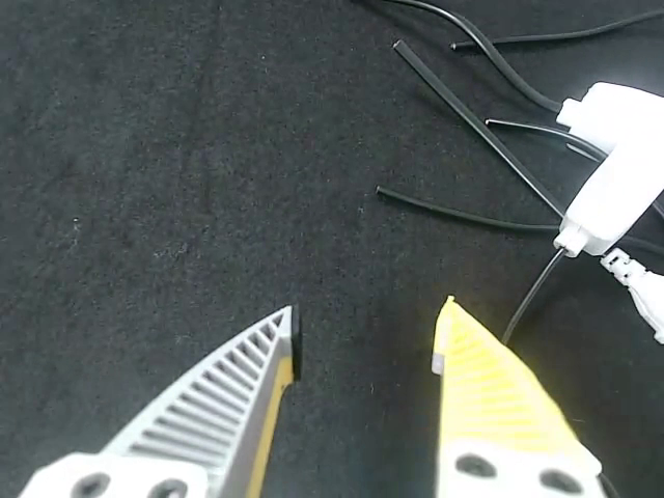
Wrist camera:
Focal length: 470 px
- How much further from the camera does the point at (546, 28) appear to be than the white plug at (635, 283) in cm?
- 5.3 centimeters.
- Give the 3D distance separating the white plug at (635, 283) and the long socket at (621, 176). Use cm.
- 4.6 centimeters.
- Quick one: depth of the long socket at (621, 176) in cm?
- 16.9 centimeters.
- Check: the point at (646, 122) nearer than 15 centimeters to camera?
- No.
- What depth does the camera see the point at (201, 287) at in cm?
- 19.1 centimeters.
